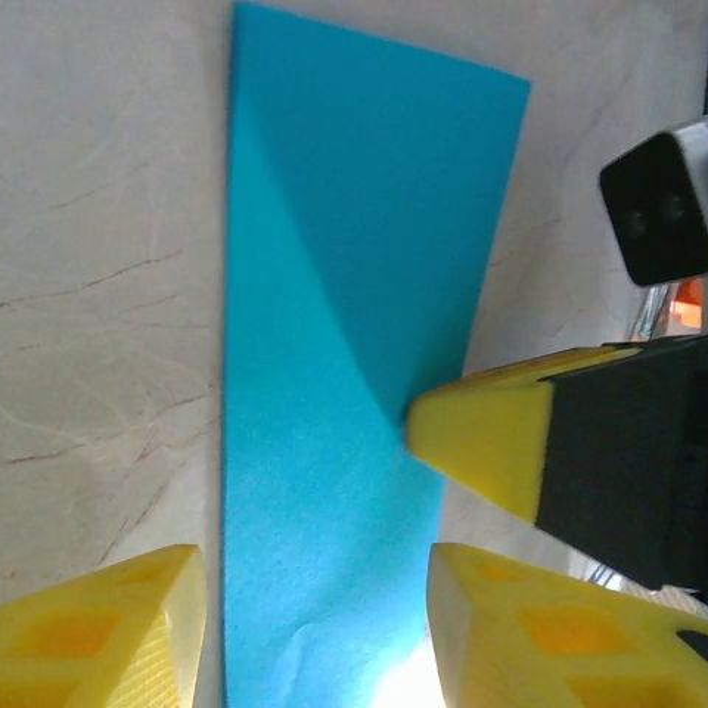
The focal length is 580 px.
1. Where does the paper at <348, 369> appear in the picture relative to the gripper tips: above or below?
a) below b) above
b)
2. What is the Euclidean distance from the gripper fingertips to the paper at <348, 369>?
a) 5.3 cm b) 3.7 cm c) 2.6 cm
a)
